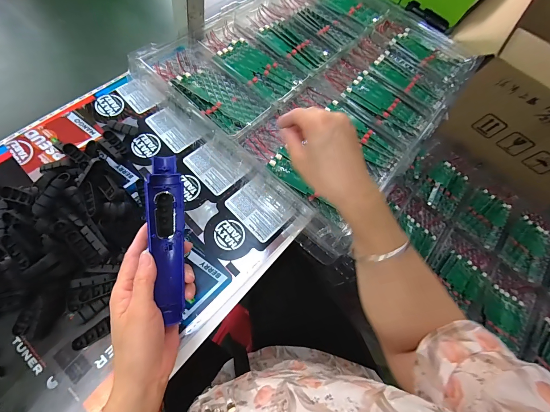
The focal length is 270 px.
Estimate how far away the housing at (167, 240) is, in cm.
29.3
